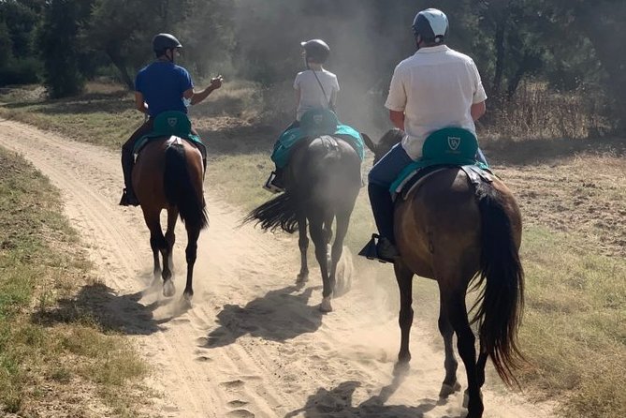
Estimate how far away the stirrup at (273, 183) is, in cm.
868.8
